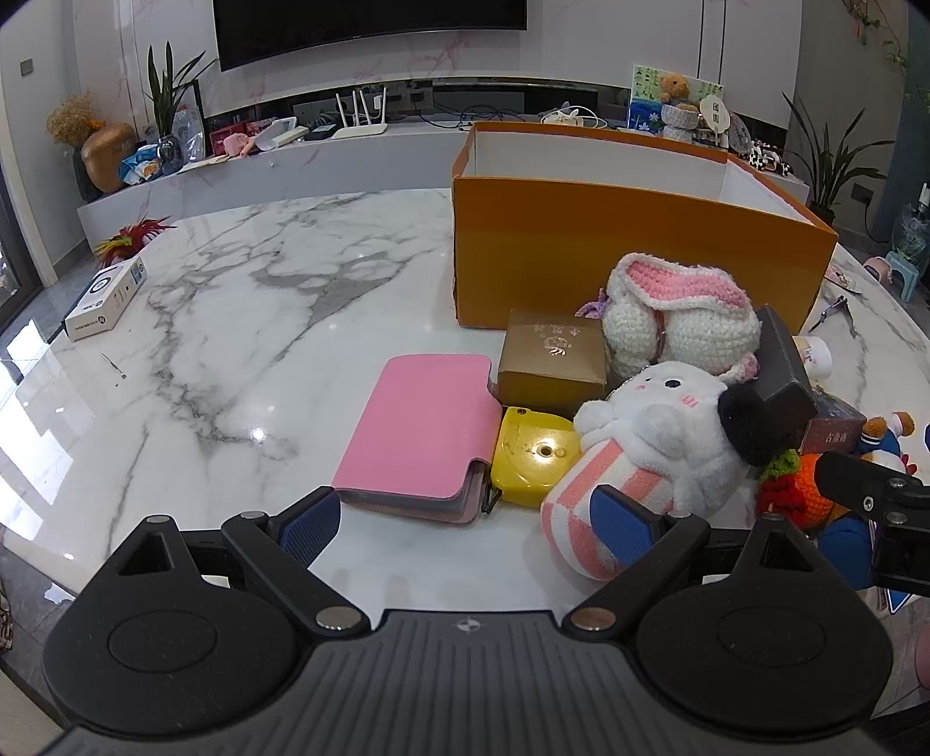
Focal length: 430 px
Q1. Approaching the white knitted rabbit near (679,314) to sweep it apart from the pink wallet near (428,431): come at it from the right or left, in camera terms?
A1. left

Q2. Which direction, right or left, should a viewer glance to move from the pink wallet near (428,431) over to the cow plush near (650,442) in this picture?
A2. right

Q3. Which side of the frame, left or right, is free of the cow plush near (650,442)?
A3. left

